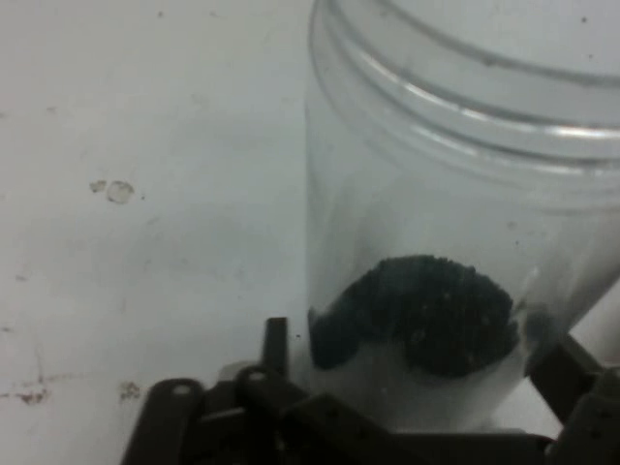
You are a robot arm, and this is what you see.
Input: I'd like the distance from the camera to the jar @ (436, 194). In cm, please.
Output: 26.5
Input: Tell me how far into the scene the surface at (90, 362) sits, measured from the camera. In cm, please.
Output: 22.4
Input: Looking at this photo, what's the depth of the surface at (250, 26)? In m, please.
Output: 0.333
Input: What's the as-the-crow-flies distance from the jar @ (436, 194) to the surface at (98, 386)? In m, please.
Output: 0.161
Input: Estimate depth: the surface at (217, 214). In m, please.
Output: 0.262
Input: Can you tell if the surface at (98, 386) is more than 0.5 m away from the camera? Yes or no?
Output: No.
